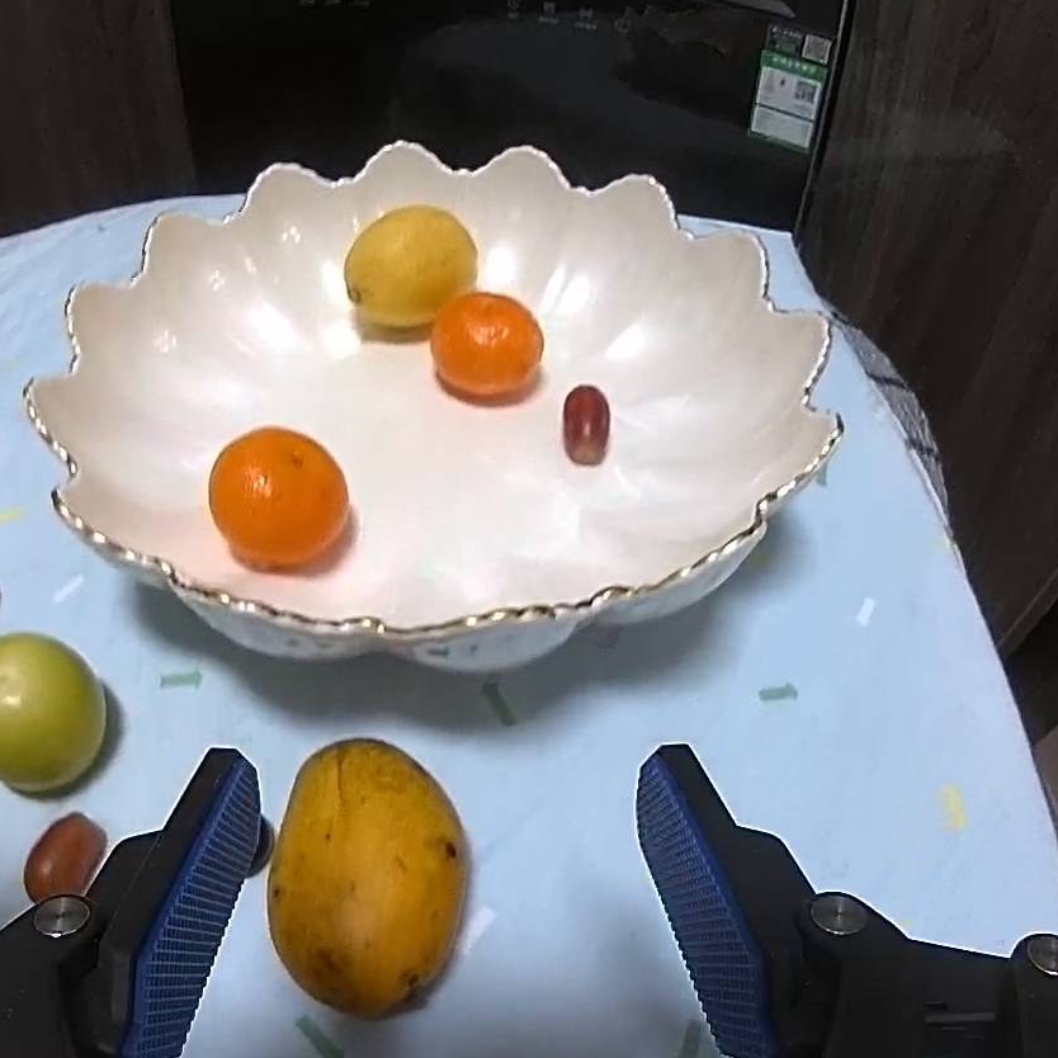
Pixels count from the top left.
Hey, which is nearer the camera, the yellow-orange mango at (x=367, y=875) or the lemon at (x=411, y=267)?
=> The yellow-orange mango
How wide is the larger orange at (x=278, y=495) where the fingers would close on it in cm? Round it.
=> 4 cm
Which sits in front relative to the camera, the wide white bowl at (x=183, y=368) or the dark built-in oven at (x=513, y=51)?
=> The wide white bowl
Which is closest to the camera between the dark red grape at (x=585, y=425) and the larger orange at (x=278, y=495)?
=> The larger orange
Grasp planning: width of the small mandarin at (x=487, y=346) in cm? Round it.
=> 4 cm
